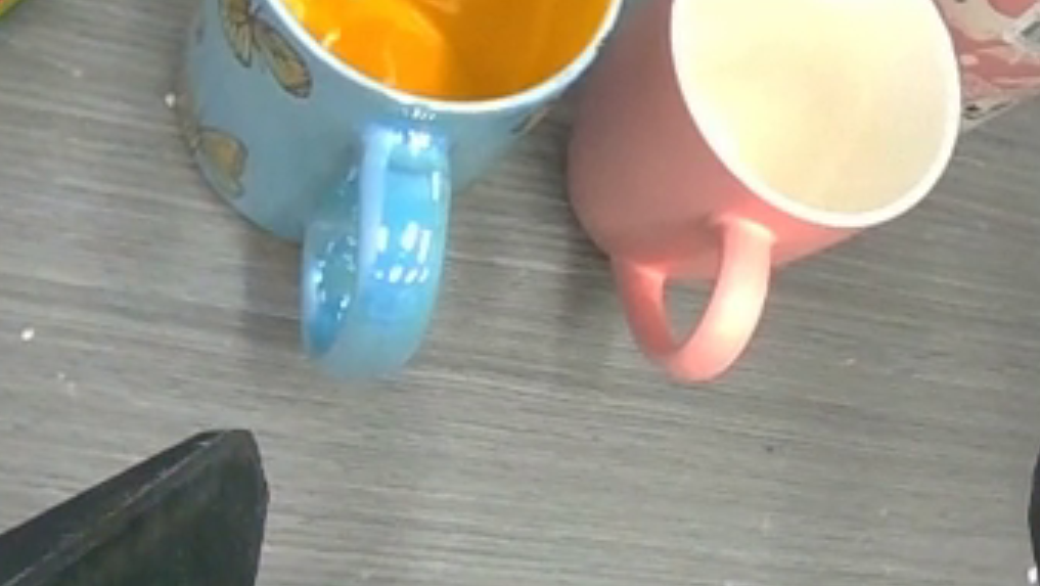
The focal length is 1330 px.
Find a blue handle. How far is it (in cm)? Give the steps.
Location: (381, 219)
Opposite edges: (359, 375), (390, 125)
Span in the image = sqrt((390 - 359)^2 + (375 - 125)^2) = 252 px
Actual span: about 5.6 cm
Depth = focal length * actual span / span in the image = 1330 * 5.6 / 252 = 29.6 cm
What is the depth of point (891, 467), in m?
0.428
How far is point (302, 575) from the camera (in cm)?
34.5
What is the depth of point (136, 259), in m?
0.344
